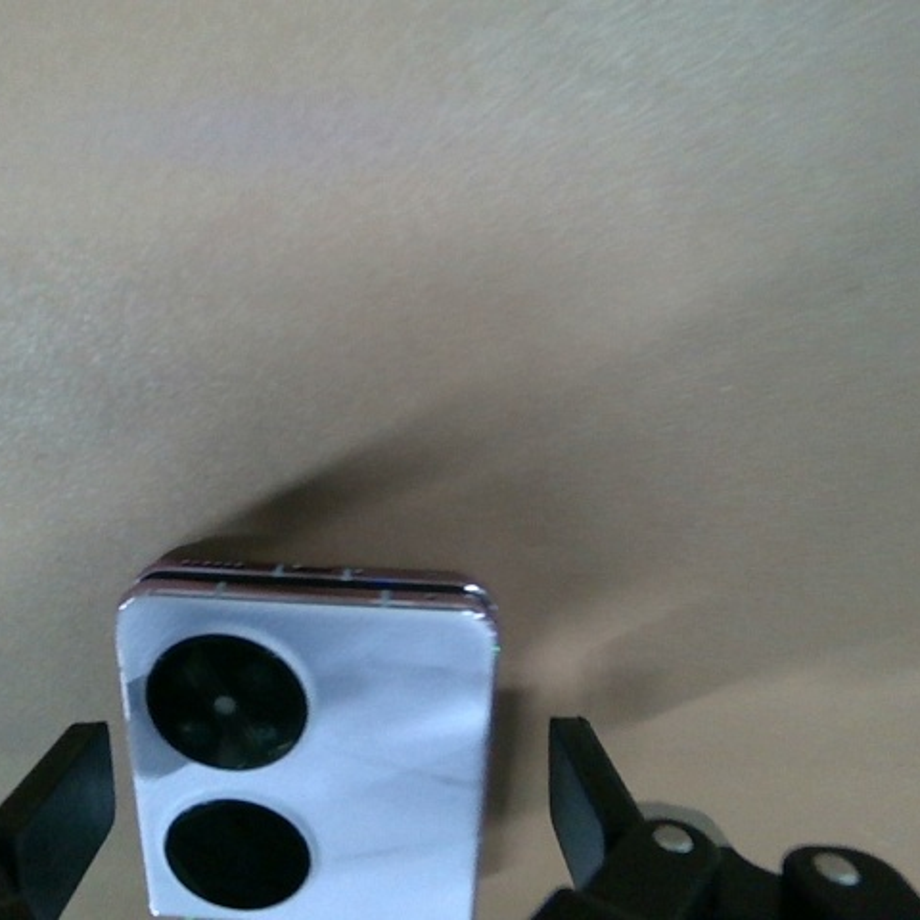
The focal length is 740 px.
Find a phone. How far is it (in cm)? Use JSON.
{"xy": [309, 704], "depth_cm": 14.3}
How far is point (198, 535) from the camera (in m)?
0.15
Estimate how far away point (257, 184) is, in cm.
12.8
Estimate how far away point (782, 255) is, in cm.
12.6
